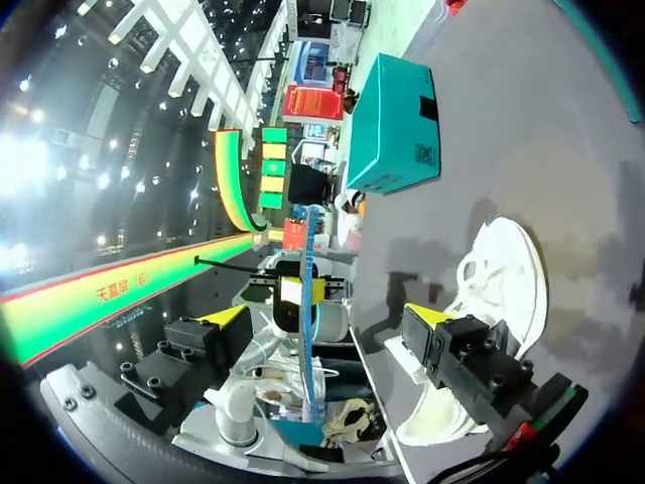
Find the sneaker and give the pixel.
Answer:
[509,283]

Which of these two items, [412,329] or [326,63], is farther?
[326,63]

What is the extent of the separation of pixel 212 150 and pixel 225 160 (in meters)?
0.721

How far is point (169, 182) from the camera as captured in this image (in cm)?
513.1

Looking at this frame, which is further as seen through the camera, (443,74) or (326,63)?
(326,63)

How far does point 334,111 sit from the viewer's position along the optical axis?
680.9cm

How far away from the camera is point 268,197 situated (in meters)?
8.091

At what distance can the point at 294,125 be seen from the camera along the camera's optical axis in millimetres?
7643

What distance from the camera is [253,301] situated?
482.3cm

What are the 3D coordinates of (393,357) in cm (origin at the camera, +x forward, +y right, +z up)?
(47.7, 18.3, -33.0)

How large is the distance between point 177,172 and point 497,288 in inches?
291.51

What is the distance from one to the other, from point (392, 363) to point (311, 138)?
320.44 inches

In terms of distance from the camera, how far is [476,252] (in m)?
0.204

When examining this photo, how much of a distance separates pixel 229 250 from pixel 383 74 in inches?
338.86

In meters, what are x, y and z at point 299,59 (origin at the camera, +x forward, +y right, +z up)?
(6.189, -0.957, 6.634)

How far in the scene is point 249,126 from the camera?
25.539ft

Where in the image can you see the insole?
(309, 353)

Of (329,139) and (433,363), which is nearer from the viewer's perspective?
(433,363)

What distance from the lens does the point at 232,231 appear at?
27.979 ft
